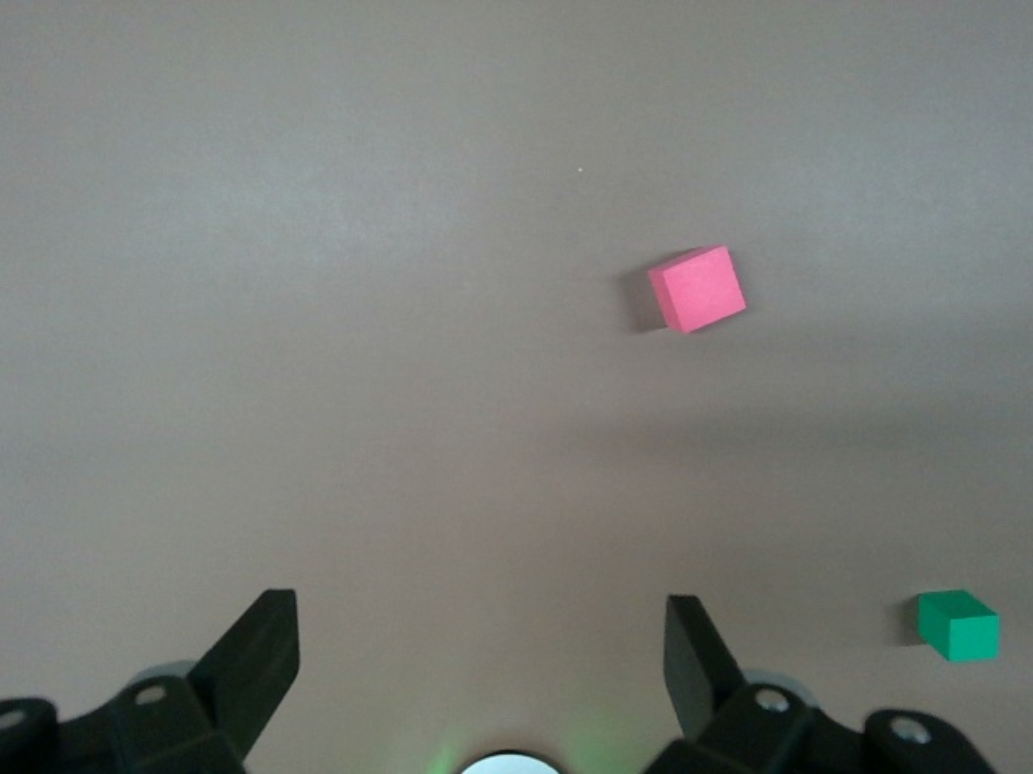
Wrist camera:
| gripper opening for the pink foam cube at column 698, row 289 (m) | 0.067 |
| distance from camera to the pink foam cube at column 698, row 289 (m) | 0.543 |
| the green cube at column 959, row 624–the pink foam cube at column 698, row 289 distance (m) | 0.444 |
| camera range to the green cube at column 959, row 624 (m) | 0.628 |
